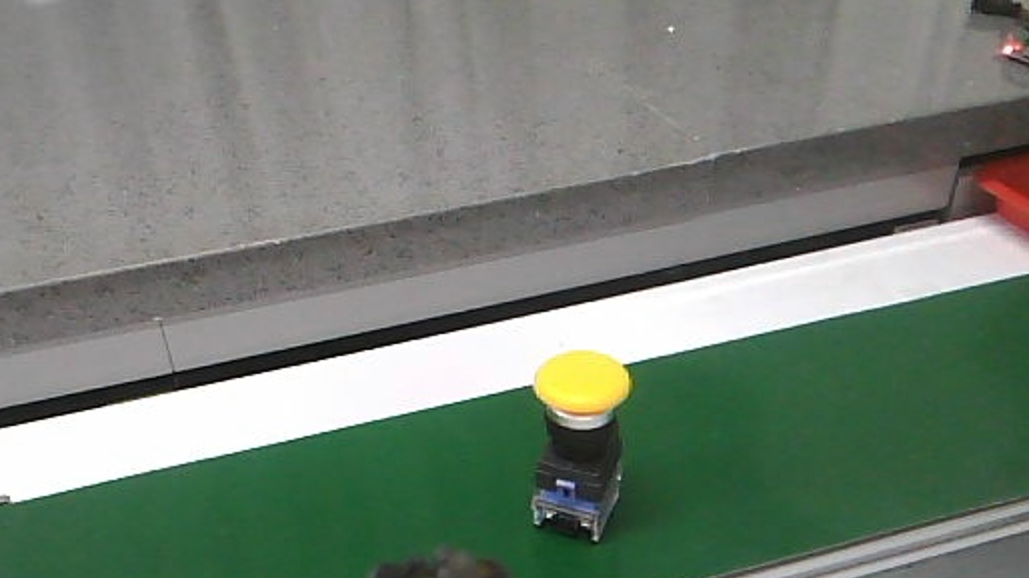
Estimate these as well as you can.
From the red tray at <1021, 181>, how far is the yellow button at <581, 381>? 55.2 cm
the depth at the red tray at <1021, 181>? 74.5 cm
the yellow button at <581, 381> how wide 3.6 cm
distance from camera to the yellow button at <581, 381>? 38.3 cm
